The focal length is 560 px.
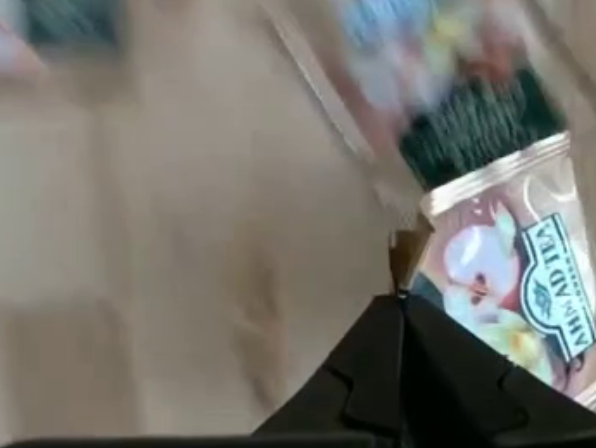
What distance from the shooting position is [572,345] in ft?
0.449

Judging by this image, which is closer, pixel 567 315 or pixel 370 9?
pixel 567 315

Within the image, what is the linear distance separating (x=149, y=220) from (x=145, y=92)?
3.9 cm

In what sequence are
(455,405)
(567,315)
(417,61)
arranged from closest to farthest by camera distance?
(455,405), (567,315), (417,61)

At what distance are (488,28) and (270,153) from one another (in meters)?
0.072

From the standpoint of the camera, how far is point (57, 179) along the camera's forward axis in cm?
17.9

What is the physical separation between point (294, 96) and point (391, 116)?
0.029 m

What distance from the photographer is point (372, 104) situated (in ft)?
0.522

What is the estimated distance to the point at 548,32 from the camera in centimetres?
15.1

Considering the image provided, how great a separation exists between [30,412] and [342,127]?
0.131 meters

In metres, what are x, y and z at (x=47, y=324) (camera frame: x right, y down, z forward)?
(-0.076, 0.031, 0.180)

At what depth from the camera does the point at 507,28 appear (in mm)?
152

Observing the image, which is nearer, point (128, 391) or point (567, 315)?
point (567, 315)

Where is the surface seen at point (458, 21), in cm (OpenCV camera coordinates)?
(4.6, -5.8, 15.4)

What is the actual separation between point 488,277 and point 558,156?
0.169ft

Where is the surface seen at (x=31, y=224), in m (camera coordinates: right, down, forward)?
(-0.081, 0.000, 0.181)

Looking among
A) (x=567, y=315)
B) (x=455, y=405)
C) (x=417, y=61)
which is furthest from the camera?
(x=417, y=61)

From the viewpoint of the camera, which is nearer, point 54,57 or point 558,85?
point 558,85

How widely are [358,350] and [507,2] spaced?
4.75 inches

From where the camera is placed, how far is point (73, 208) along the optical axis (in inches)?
7.01

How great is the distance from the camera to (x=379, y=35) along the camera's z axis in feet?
0.519

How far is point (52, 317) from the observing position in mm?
180

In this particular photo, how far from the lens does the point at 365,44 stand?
159 mm
